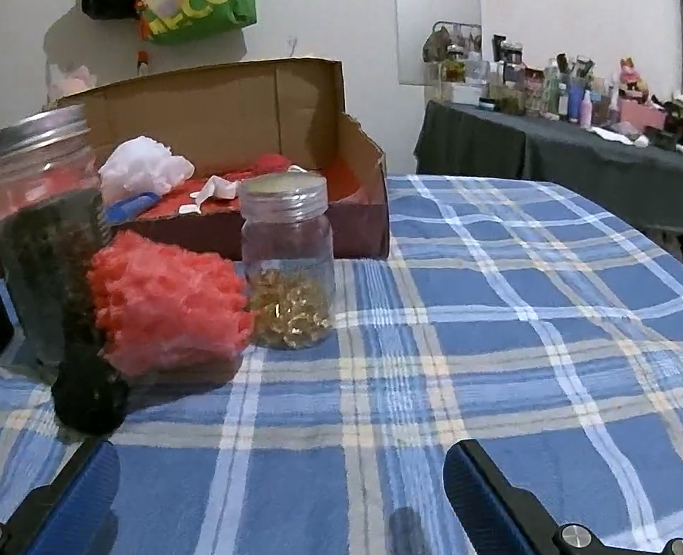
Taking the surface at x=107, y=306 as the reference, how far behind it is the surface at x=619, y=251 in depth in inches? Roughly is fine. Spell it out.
Seven inches

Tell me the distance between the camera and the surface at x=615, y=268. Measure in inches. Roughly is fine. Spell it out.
Twelve inches

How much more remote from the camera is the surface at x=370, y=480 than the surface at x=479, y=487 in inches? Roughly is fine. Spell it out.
Two inches

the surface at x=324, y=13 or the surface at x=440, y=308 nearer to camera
The surface at x=440, y=308

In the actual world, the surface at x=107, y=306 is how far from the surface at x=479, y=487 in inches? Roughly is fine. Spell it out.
Five inches

